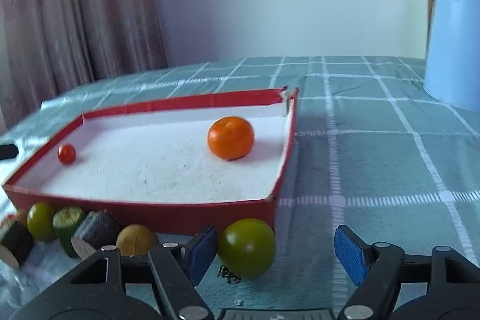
**A scan reads the image's pixels row by row starting from the top. Which does it reach first, the blue kettle located at (470, 49) or the orange fruit located at (230, 138)?**
The blue kettle

**Turn the image a quarter turn anticlockwise: which of the tomato located at (247, 244) or the blue kettle located at (470, 49) is then nearer the left-hand edge?**
The blue kettle

**Does a push to the left in the image carry the blue kettle located at (470, 49) toward or away from the orange fruit located at (230, 138)?**
Toward

**Should a gripper that must stay clear of the tomato located at (247, 244) avoid moving right from the blue kettle located at (470, 49), as seen by the camera?**
No

